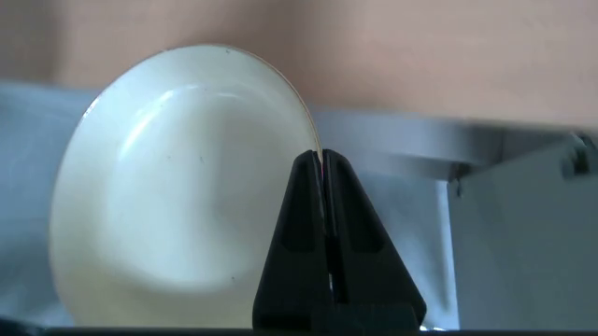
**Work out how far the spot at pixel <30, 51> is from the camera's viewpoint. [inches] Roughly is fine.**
11 in

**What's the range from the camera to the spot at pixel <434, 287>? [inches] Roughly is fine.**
33 in

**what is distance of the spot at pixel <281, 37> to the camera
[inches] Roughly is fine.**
9 in

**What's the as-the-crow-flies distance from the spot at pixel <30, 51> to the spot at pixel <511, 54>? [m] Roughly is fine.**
0.40 m

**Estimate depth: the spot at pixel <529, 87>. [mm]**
177 mm

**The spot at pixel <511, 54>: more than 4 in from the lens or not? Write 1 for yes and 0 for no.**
1

